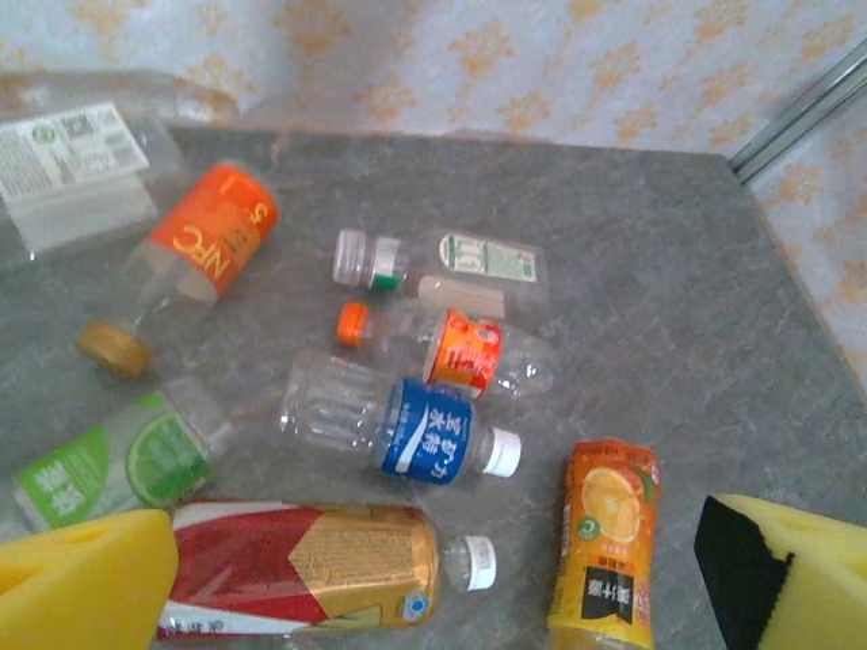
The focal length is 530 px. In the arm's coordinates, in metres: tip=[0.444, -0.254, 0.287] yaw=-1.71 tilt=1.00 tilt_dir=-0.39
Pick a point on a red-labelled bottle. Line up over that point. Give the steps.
Red-labelled bottle: pixel (305, 570)
Spot straight below the gripper: (293, 583)
Gap right in the picture ≈ 0.005 m
Gap up in the picture ≈ 0.006 m
Picture right, in the arm's axes = (cos(yaw), sin(yaw)) = (cos(-1.71), sin(-1.71)) = (-0.139, -0.990)
Picture up, in the arm's axes = (-sin(yaw), cos(yaw)) = (0.990, -0.139)
Move = gap right × picture right + gap up × picture up = 0.005 × (-0.139, -0.990) + 0.006 × (0.990, -0.139) = (0.005, -0.006) m
New position = tip + move = (0.444, -0.254) + (0.005, -0.006) = (0.449, -0.260) m
Distance to move = √(0.005² + (-0.006)²) = 0.008 m
Lined up before moving (within 0.02 m)? 0.008 < 0.02, so yes
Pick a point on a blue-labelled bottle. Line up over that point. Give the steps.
Blue-labelled bottle: pixel (423, 436)
Spot straight below the gripper: (293, 583)
Gap right in the picture ≈ 0.068 m
Gap up in the picture ≈ 0.080 m
Picture right, in the arm's axes = (cos(yaw), sin(yaw)) = (cos(-1.71), sin(-1.71)) = (-0.139, -0.990)
Picture up, in the arm's axes = (-sin(yaw), cos(yaw)) = (0.990, -0.139)
Move = gap right × picture right + gap up × picture up = 0.068 × (-0.139, -0.990) + 0.080 × (0.990, -0.139) = (0.070, -0.078) m
New position = tip + move = (0.444, -0.254) + (0.070, -0.078) = (0.514, -0.332) m
Distance to move = √(0.070² + (-0.078)²) = 0.105 m
Lined up before moving (within 0.02 m)? 0.105 ≥ 0.02, so no
